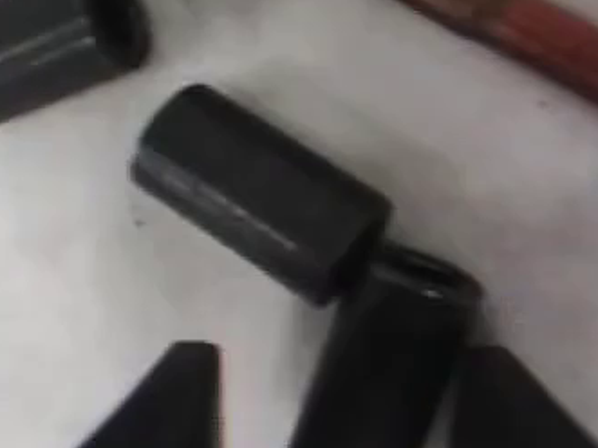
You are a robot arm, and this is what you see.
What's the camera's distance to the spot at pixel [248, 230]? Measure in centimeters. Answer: 12.8 cm
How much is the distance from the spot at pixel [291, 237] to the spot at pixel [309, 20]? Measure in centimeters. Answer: 3.5 cm
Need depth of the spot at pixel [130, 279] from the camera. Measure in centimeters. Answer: 15.2 cm
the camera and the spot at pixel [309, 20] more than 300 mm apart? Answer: nope
